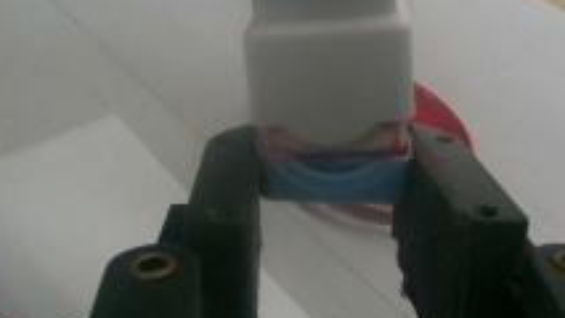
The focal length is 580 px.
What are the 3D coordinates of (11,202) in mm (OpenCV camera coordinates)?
(-76, 12, 162)

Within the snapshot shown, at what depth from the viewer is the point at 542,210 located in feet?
0.733

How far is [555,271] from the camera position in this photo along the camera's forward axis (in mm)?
68

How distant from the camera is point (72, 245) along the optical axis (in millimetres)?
157

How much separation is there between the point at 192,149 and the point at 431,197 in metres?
0.125

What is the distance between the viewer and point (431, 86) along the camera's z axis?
268 mm

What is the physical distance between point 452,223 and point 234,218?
2.8cm

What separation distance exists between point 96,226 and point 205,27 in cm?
11.9

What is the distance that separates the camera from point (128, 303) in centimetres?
6.1

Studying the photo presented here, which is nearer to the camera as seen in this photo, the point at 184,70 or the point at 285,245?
the point at 285,245

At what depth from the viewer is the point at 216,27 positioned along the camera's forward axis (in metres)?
0.255

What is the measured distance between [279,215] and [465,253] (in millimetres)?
116

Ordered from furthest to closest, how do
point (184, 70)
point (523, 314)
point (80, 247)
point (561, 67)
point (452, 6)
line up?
point (452, 6)
point (561, 67)
point (184, 70)
point (80, 247)
point (523, 314)

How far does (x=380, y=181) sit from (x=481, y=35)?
0.260 meters

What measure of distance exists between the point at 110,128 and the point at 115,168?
0.74 inches

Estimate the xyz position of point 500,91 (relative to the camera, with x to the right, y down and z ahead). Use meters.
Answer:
(0.106, -0.033, 0.281)

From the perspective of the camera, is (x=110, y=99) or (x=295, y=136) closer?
(x=295, y=136)

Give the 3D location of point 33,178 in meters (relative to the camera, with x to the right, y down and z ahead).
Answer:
(-0.074, 0.006, 0.170)

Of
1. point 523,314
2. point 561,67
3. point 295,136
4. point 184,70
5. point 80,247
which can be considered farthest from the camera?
point 561,67

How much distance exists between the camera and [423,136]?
0.097 meters

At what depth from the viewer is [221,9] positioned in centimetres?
26.8

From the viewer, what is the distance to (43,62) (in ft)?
0.681

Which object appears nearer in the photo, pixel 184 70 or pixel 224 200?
pixel 224 200
